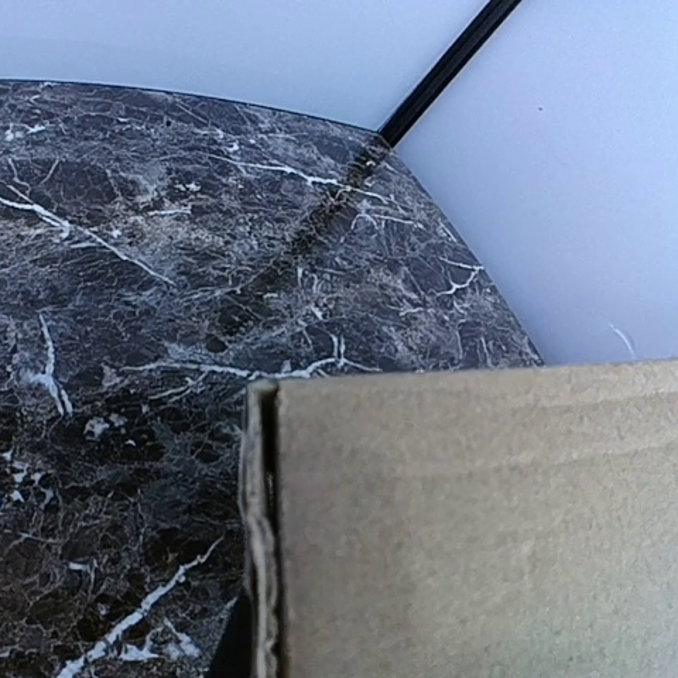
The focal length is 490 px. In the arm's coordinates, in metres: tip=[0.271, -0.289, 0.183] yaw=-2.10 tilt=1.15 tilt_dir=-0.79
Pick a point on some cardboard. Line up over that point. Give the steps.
Cardboard: pixel (514, 521)
Where the gripper would land: (280, 598)
Gap right in the image ≈ 0.001 m
Gap up in the image ≈ 0.001 m
Image right, in the arm's axes = (cos(yaw), sin(yaw)) = (cos(-2.10), sin(-2.10)) = (-0.505, -0.863)
Image up, in the arm's axes = (-sin(yaw), cos(yaw)) = (0.863, -0.505)
Move = gap right * image right + gap up * image up = 0.001 * (-0.505, -0.863) + 0.001 * (0.863, -0.505) = (0.000, -0.001) m
Target = tip + move = (0.271, -0.289) + (0.000, -0.001) = (0.271, -0.290) m
Distance to move = sqrt(0.000^2 + (-0.001)^2) = 0.001 m
Lined up already (within 0.02 m)? 0.001 < 0.02, so yes
